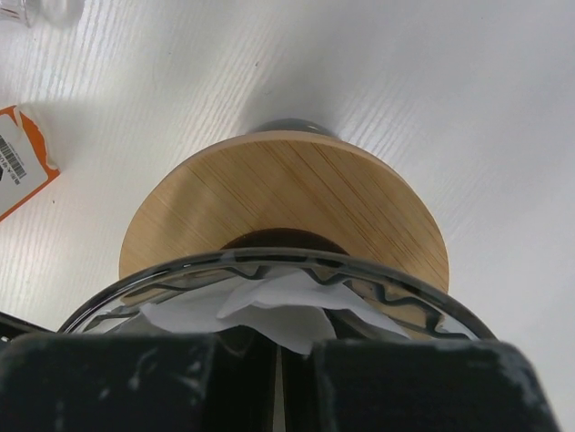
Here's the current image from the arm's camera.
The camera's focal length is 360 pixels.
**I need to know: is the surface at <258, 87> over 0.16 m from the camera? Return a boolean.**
true

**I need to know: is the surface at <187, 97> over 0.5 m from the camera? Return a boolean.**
false

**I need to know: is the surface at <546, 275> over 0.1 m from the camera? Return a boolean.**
true

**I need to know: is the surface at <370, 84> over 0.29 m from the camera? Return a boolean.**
false

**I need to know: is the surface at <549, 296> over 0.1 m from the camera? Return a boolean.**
true

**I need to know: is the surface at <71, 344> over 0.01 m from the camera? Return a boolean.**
true

